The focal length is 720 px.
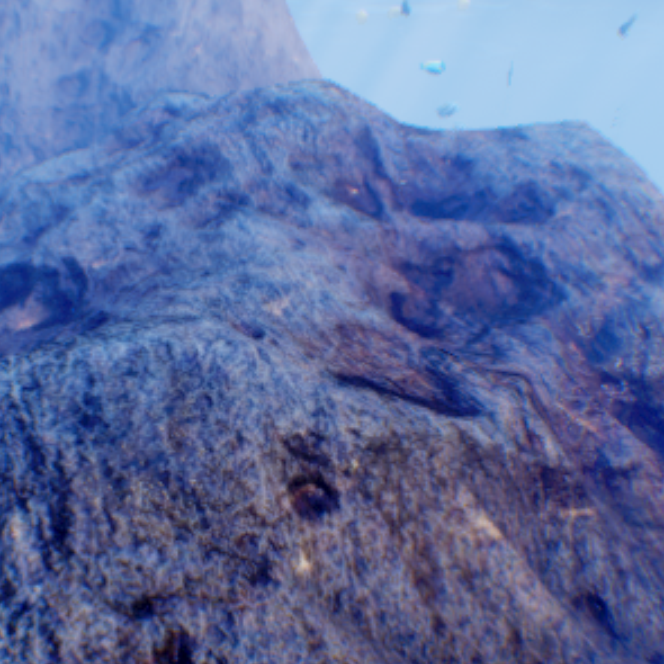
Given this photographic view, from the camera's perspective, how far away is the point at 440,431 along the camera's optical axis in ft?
11.4

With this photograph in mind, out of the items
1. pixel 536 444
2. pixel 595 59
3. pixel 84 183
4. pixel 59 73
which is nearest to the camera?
pixel 536 444

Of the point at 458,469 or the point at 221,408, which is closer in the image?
the point at 221,408

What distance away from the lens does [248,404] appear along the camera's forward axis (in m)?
2.99

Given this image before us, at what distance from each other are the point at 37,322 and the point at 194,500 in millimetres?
3682

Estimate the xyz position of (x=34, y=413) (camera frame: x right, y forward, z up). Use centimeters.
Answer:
(-128, 292, -35)

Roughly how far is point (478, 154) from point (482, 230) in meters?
1.52

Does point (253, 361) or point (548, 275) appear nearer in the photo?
point (253, 361)

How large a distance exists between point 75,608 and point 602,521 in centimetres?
313

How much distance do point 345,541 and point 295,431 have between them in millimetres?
496

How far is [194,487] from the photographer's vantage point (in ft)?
9.23

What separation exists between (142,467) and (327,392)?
0.87 metres

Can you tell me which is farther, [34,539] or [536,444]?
[536,444]

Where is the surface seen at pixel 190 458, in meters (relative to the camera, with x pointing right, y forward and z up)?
(-0.59, 2.87, -0.53)

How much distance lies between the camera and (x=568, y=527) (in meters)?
4.08

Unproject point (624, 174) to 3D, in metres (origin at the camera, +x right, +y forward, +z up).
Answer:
(2.57, 7.07, 1.37)

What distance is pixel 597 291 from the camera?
233 inches

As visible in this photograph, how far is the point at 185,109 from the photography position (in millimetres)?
8426

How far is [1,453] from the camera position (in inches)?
108

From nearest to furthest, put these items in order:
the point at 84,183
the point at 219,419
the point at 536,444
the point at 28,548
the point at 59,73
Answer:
the point at 28,548, the point at 219,419, the point at 536,444, the point at 84,183, the point at 59,73

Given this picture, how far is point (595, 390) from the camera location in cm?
551

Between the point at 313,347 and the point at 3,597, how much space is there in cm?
218

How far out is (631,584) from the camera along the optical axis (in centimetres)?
411
